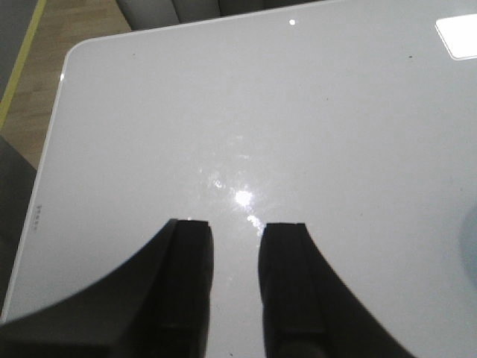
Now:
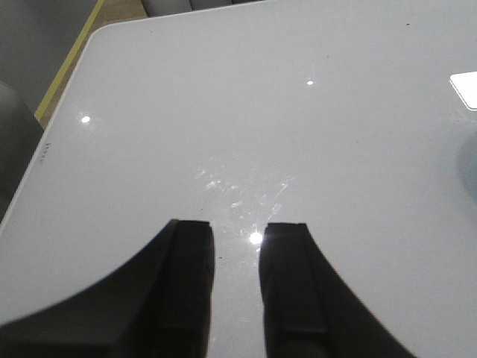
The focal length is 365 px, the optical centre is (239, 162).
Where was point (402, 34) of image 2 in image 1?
[406, 68]
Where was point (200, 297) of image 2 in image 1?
on the gripper
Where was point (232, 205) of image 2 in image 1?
[240, 287]
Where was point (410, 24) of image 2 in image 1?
[414, 54]
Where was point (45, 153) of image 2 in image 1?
[40, 215]
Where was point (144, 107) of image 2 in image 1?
[139, 157]
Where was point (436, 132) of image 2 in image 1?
[439, 201]
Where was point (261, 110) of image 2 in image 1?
[262, 165]
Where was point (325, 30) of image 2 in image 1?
[325, 57]
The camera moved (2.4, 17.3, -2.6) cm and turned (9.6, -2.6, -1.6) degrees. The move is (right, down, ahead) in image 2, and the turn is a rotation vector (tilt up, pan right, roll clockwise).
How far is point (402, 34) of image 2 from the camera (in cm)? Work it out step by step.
Same point in image 1: (406, 68)
Lens distortion: small
With the camera's turn undone = (406, 68) rotated by (-9.6, 2.6, 1.6) degrees = (423, 135)
Disparity in y = 135 - 34 = 101 px
Pixels from centre = 135 - 162 = -27 px
Depth = (focal length · move down - pixels from centre · move ahead) / disparity = (365 · 17.3 - (-27) · (-2.6)) / 101 = (6314.5 - 70.2) / 101 = 6244.3 / 101 = 61.8 cm
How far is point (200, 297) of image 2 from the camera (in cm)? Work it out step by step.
Same point in image 1: it moves with the camera, so can't triangulate
Depth ≈ 8.2 cm
